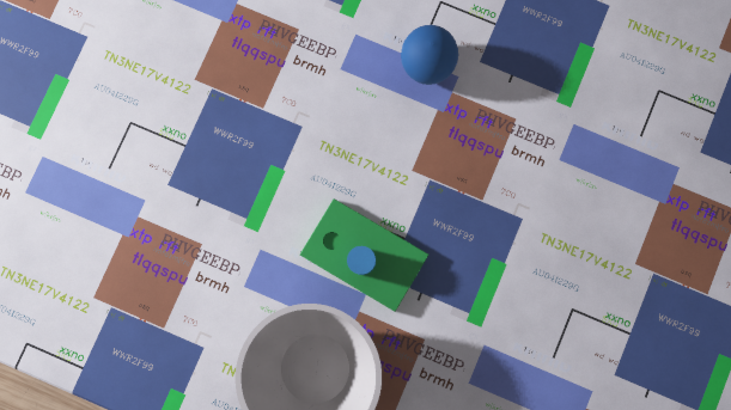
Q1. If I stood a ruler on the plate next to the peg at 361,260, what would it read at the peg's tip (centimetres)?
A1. 1.7 cm

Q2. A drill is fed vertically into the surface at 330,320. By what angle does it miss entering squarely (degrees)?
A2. 65°

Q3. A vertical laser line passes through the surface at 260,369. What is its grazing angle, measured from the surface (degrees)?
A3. 28°

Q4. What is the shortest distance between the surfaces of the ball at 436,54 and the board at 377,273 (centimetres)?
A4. 9.9 cm

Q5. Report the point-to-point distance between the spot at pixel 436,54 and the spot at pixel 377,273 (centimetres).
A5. 15.2 cm

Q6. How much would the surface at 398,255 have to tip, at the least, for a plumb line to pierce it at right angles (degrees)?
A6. 0°

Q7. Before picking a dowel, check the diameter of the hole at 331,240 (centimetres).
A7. 1.2 cm

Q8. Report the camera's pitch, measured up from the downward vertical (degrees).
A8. 8°

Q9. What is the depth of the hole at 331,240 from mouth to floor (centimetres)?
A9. 0.3 cm

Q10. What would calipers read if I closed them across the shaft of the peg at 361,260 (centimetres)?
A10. 1.9 cm

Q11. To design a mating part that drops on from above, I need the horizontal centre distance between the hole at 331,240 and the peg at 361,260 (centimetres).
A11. 2.5 cm

